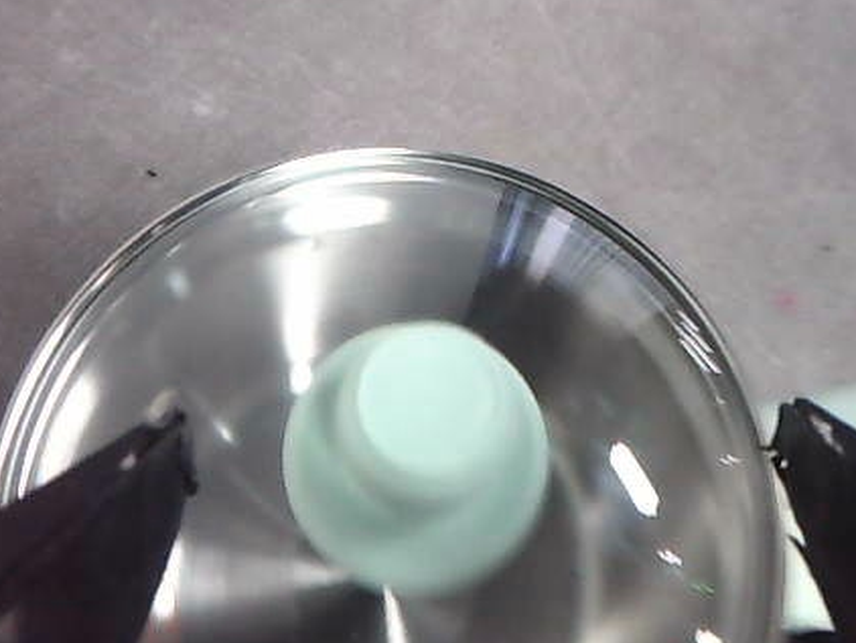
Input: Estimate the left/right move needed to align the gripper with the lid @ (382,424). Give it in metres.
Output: left: 0.019 meters
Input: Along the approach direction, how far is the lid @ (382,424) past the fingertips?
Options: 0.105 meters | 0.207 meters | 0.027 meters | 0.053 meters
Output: 0.027 meters
